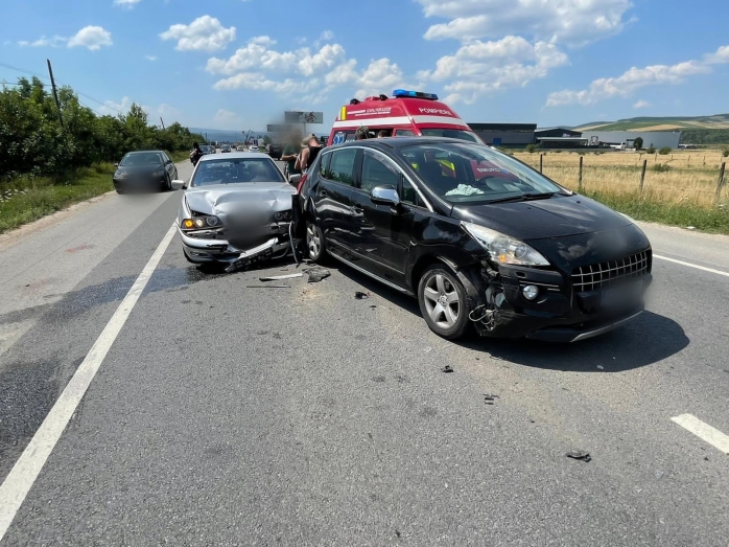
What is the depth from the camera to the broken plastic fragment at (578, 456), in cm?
273.6
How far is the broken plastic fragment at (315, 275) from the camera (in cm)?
654.3
